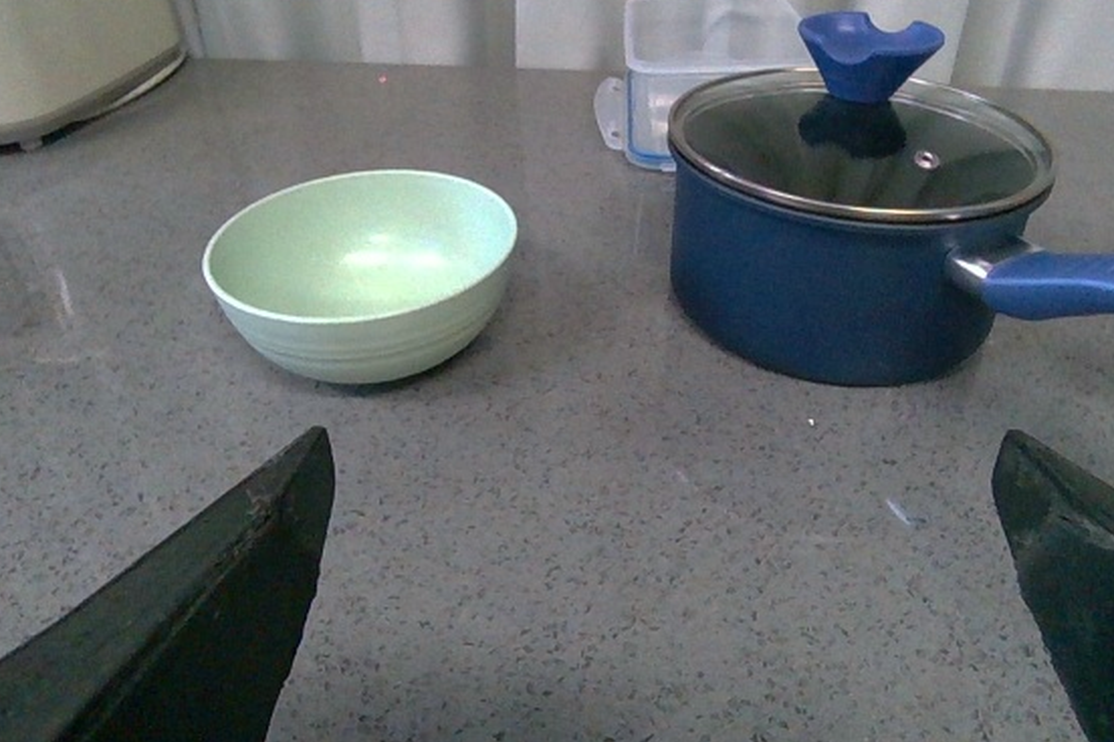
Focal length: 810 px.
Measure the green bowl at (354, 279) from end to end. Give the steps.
Actual size ≈ 12.3 cm
Opposite edges: (204, 276), (507, 276)
Apparent size = 507 - 204 = 303 px
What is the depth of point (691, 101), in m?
0.396
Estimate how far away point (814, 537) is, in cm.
28.0
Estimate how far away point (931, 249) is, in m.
0.305
